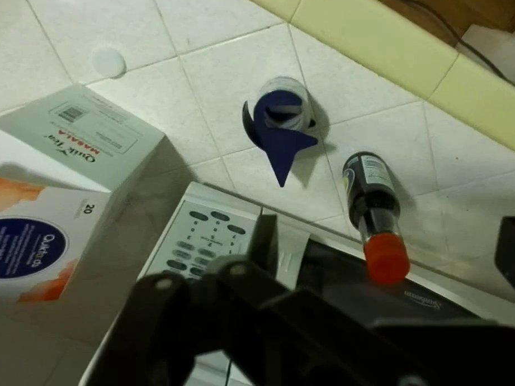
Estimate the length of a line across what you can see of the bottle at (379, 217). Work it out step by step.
True span ≈ 4.3 cm
Edges: (350, 222), (398, 214)
Span in pixels = √((398 − 350)² + (222 − 214)²) = 49 px
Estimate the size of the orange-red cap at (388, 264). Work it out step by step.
True span ≈ 3.9 cm
Edges: (380, 233), (393, 283)
Span in pixels = √((393 − 380)² + (283 − 233)²) = 52 px
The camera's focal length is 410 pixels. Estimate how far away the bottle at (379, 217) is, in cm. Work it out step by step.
Depth = focal length × true span ÷ span in pixels = 410 × 4.3 ÷ 49 = 36.0 cm
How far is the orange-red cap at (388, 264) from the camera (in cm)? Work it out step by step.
Depth = focal length × true span ÷ span in pixels = 410 × 3.9 ÷ 52 = 30.8 cm
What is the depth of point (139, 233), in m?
0.502
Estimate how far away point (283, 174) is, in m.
0.399
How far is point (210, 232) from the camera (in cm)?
38.2
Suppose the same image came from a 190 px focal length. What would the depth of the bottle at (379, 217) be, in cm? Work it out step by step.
Depth = focal length × true span ÷ span in pixels = 190 × 4.3 ÷ 49 = 16.7 cm
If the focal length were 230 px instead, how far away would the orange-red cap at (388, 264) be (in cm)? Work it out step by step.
Depth = focal length × true span ÷ span in pixels = 230 × 3.9 ÷ 52 = 17.2 cm
